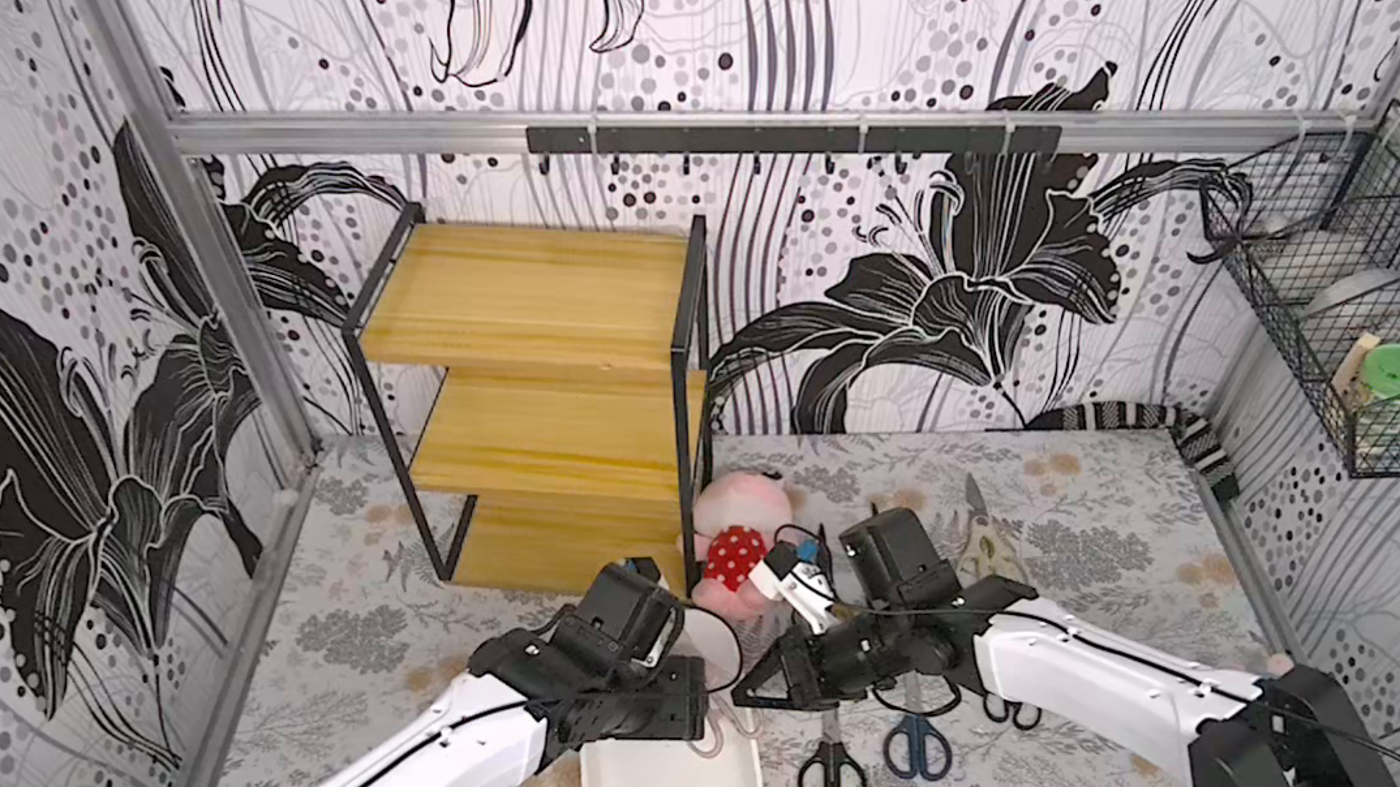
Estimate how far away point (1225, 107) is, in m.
0.946
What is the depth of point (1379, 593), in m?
0.972
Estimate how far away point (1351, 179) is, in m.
0.961
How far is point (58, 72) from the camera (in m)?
0.809
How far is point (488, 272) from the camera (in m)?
0.931
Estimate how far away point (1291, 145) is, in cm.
93.6
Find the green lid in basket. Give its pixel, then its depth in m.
(1392, 369), 0.812 m
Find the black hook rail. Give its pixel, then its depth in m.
(541, 138), 0.921 m
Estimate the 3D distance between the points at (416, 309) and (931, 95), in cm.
54.3
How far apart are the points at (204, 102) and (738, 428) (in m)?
0.688
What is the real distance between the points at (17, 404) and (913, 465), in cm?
93.1
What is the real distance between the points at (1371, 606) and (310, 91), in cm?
118.2
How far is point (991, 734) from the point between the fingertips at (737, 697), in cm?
29.2
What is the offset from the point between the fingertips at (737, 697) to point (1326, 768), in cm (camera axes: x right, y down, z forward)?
31.2, -2.1, -33.1
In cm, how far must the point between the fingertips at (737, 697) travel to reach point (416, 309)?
47.4
